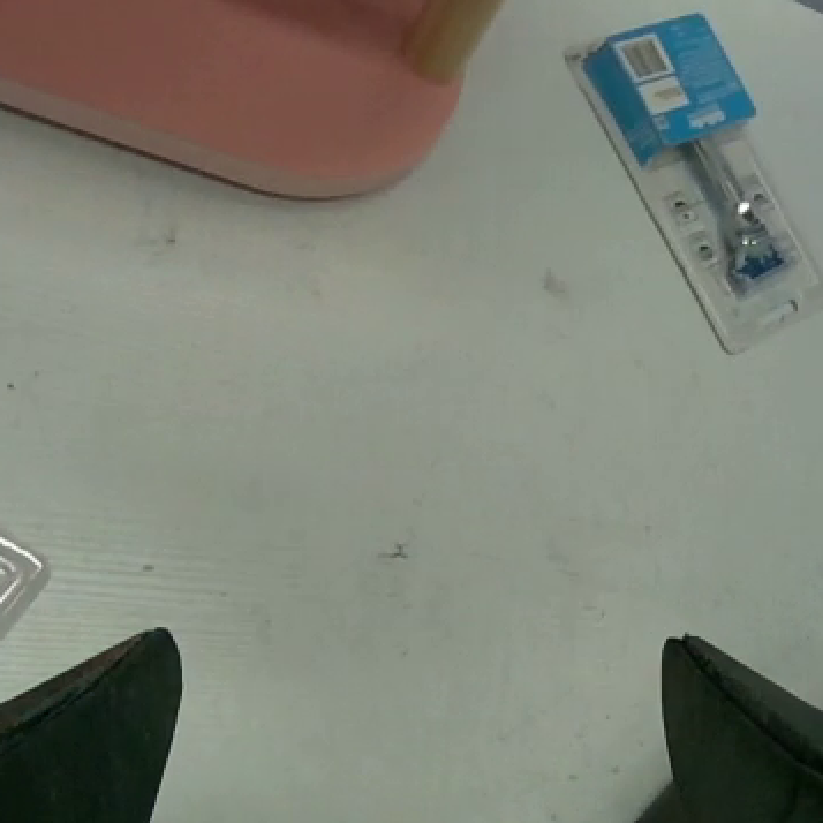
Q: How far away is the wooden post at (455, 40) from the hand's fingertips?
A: 35.9 cm.
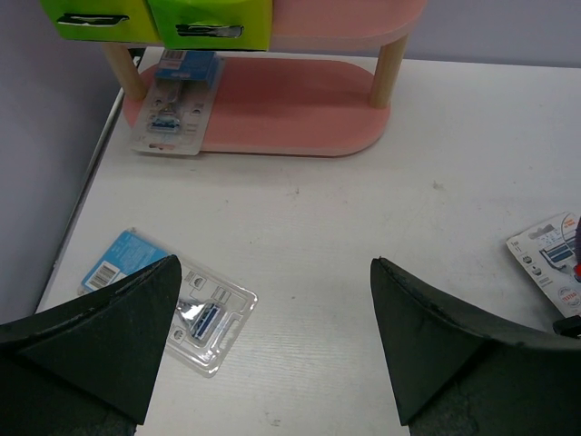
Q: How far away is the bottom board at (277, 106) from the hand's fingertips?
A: 41.3 cm.
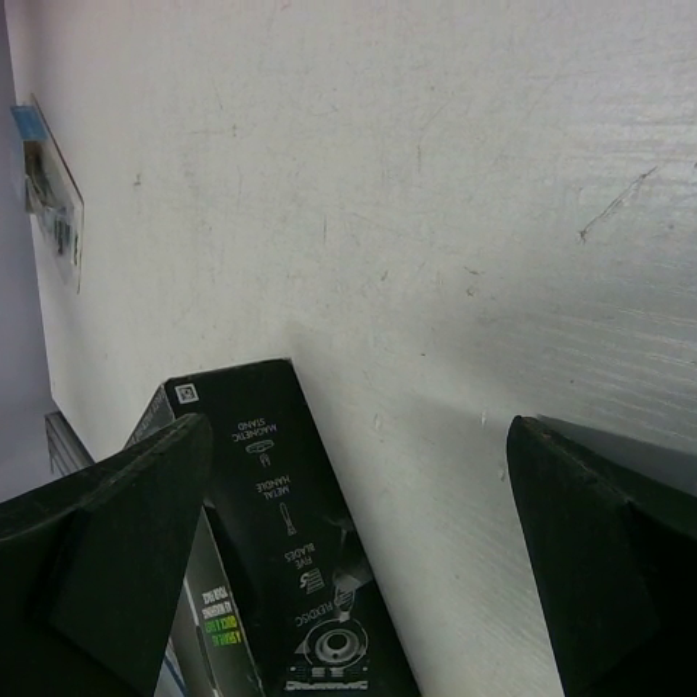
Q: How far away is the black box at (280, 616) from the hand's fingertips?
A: 8.5 cm.
